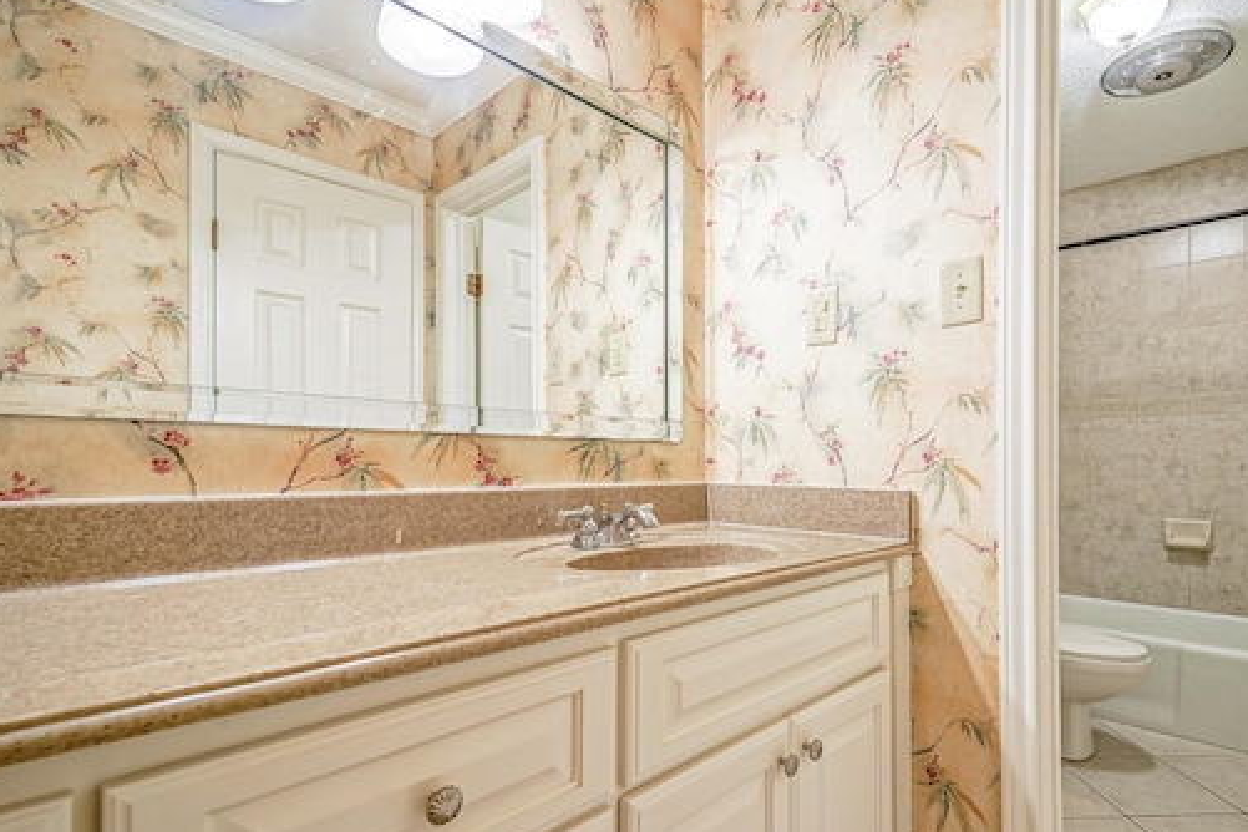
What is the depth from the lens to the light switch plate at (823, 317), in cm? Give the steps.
Edge pixels: (823, 289), (823, 346)
Real size across the line of sight ≈ 12.1 cm
Size in pixels = 346 − 289 = 57 px
Focal length ≈ 630 px
Distance = focal length × real size ÷ size in pixels = 630 × 12.1 ÷ 57 = 133.7 cm
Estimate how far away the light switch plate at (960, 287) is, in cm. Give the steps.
Edge pixels: (961, 258), (963, 326)
Real size across the line of sight ≈ 12.2 cm
Size in pixels = √((963 − 961)² + (326 − 258)²) = 68 px
Distance = focal length × real size ÷ size in pixels = 630 × 12.2 ÷ 68 = 113.0 cm
